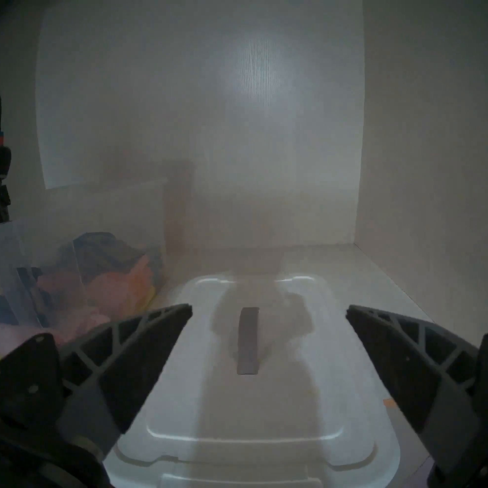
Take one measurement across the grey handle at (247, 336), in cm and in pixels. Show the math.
True size ≈ 9.3 cm
Opposite edges: (247, 307), (247, 375)
Size in pixels = 375 - 307 = 68 px
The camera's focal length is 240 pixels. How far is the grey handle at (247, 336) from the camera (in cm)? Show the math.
Distance from the camera = focal length × true size / size in pixels = 240 × 9.3 / 68 = 32.8 cm
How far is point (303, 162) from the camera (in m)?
0.662
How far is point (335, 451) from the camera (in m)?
0.192
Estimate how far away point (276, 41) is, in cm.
55.3
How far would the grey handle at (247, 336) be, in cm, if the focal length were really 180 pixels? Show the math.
Distance from the camera = focal length × true size / size in pixels = 180 × 9.3 / 68 = 24.6 cm
